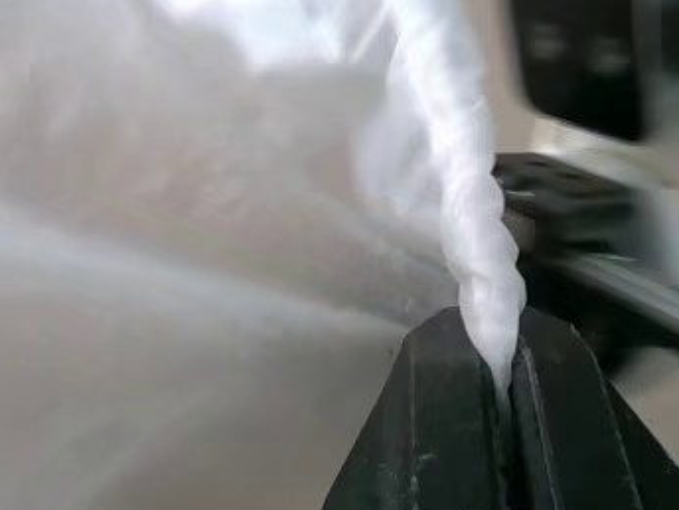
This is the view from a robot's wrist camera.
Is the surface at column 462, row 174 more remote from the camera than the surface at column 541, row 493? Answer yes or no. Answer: Yes
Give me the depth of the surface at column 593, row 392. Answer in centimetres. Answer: 6.9
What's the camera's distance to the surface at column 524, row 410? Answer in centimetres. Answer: 6.8
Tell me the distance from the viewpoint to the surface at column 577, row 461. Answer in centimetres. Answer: 6.2
